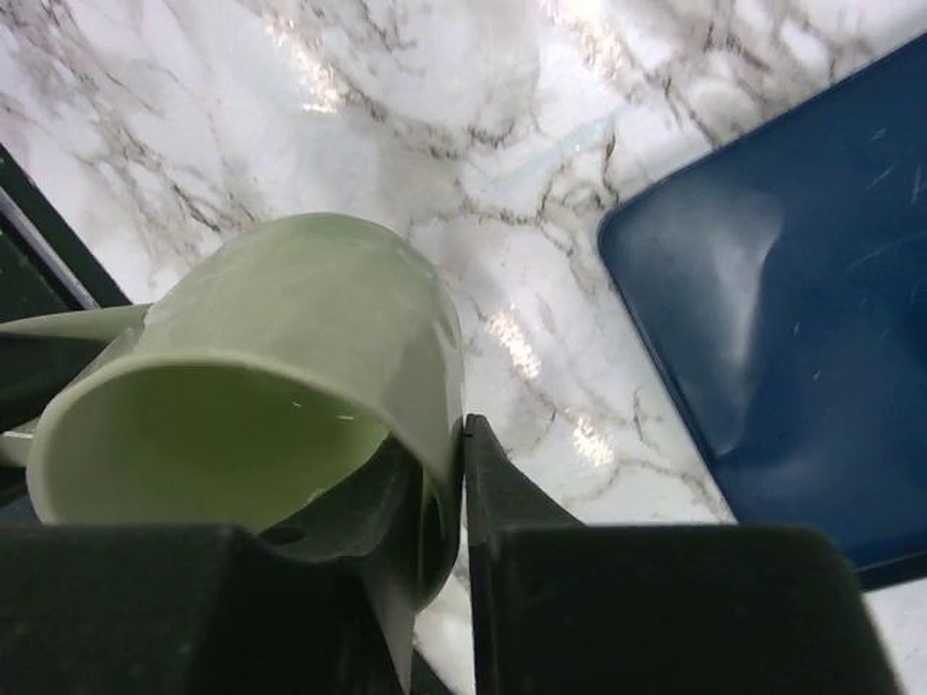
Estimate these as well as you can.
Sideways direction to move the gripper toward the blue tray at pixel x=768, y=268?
right

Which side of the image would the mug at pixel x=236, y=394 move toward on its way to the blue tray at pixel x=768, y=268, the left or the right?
right

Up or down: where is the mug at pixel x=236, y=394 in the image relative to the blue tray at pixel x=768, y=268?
down

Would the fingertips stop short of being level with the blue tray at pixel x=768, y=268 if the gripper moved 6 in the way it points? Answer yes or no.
No.

